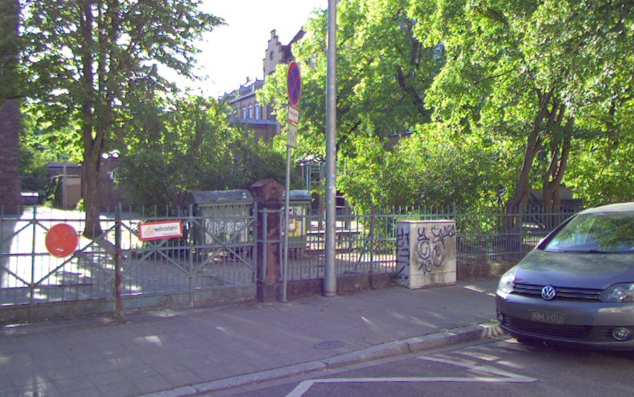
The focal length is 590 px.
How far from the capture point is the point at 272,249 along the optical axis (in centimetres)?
837

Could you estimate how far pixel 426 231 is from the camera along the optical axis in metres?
9.98

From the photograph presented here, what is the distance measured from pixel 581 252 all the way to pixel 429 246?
3673 mm

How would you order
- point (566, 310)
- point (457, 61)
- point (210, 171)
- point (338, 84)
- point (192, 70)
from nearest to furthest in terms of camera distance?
point (566, 310) → point (210, 171) → point (457, 61) → point (192, 70) → point (338, 84)

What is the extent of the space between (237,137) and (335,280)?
6059 mm

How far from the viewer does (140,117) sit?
12.7 m

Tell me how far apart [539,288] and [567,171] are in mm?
10031

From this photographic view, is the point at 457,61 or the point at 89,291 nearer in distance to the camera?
the point at 89,291

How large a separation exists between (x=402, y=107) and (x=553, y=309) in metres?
33.2

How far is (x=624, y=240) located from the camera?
7.87m

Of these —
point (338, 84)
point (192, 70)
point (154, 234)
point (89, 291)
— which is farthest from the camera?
point (338, 84)

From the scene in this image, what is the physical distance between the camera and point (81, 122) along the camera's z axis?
1856 centimetres

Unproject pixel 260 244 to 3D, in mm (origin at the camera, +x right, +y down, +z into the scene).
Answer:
(-807, 626, 8309)

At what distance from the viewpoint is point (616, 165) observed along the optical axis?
15335mm

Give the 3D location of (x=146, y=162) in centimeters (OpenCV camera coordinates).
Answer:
(-356, -73, 1205)

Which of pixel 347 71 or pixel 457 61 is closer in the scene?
pixel 457 61

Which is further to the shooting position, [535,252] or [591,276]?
[535,252]

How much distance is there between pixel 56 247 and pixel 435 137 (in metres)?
11.8

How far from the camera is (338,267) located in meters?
10.3

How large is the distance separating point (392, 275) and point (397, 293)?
96 cm

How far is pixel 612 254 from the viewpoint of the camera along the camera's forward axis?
6.32 metres

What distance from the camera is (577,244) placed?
677 cm

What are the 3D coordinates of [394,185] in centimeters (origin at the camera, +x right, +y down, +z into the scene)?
(173, -29, 1379)
